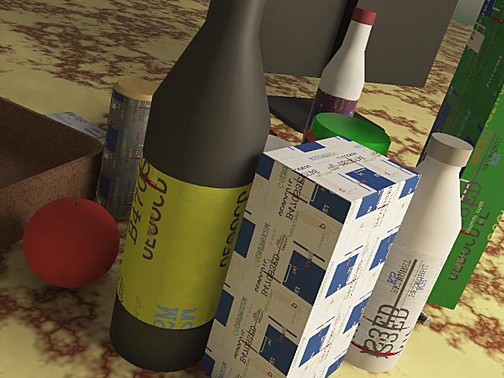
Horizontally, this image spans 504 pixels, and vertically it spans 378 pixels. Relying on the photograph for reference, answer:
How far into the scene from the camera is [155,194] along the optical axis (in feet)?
1.115

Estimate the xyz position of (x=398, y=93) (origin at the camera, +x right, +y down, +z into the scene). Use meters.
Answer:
(0.382, -0.250, 1.450)

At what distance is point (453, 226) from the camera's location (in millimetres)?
400

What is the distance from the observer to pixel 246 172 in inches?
13.41

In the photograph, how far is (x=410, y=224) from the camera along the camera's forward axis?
396mm

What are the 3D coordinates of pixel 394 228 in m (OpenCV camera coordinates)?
(0.099, 0.027, 0.383)

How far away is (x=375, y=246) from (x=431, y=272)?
72 mm

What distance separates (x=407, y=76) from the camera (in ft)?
3.712

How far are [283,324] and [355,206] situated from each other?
0.093m

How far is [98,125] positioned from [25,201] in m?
0.302

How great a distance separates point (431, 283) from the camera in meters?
0.422

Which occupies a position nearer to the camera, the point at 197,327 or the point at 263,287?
the point at 263,287

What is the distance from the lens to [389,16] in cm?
102.4

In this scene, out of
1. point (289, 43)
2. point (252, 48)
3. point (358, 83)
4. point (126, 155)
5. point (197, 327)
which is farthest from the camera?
point (289, 43)

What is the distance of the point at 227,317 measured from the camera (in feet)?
1.240

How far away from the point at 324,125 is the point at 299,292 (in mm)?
249

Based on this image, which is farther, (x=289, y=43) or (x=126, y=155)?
(x=289, y=43)
